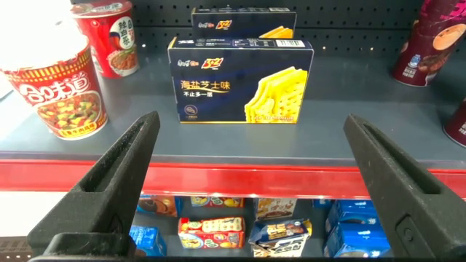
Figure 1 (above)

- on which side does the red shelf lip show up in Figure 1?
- left
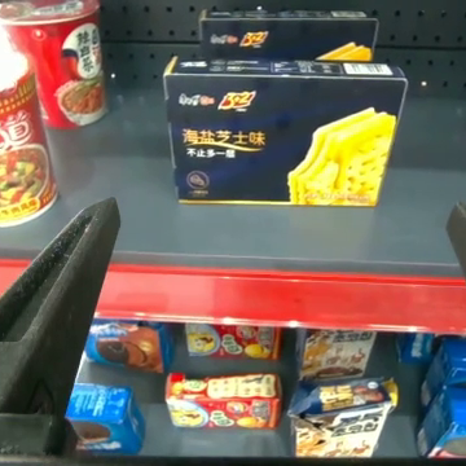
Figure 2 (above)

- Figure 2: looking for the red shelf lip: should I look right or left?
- right
